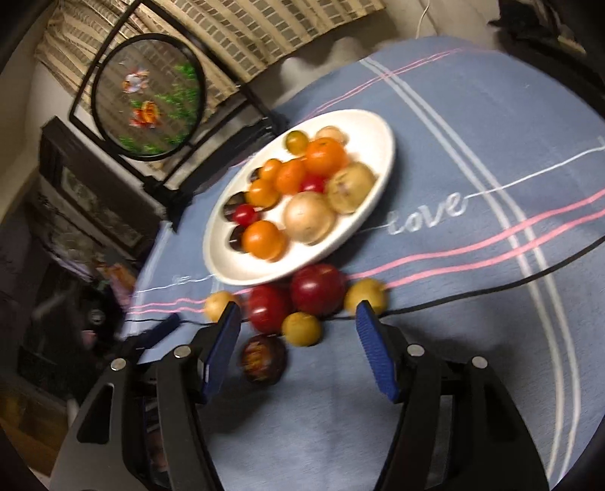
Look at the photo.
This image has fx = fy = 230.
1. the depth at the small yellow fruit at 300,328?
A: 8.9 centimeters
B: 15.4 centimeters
B
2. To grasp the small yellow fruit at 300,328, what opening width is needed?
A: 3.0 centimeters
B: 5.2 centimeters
A
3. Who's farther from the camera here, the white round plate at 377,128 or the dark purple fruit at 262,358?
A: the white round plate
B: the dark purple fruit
A
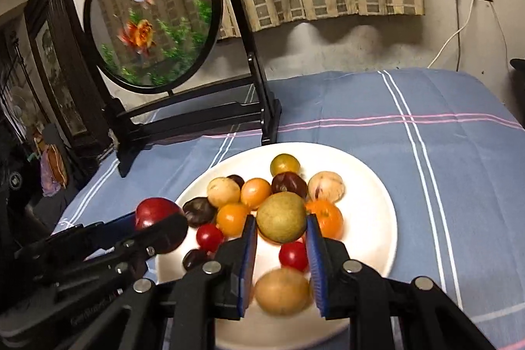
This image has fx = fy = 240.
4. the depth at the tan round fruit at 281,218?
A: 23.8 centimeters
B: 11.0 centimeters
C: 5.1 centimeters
B
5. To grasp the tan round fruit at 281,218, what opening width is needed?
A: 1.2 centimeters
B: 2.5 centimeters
B
